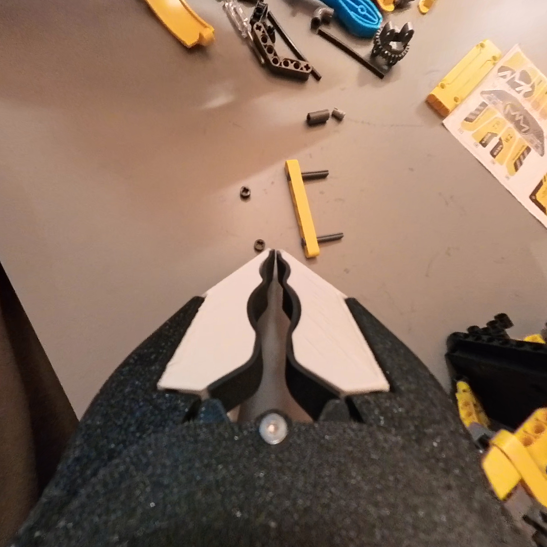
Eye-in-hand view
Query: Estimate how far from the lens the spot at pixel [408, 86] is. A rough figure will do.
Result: 0.20 metres.
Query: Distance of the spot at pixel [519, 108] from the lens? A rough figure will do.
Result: 0.22 metres.
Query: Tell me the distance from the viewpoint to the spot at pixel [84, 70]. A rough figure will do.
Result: 0.17 metres.
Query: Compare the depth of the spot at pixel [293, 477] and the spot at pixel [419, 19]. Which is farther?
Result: The spot at pixel [419, 19].
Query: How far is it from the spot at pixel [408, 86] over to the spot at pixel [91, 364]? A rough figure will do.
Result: 0.31 metres.
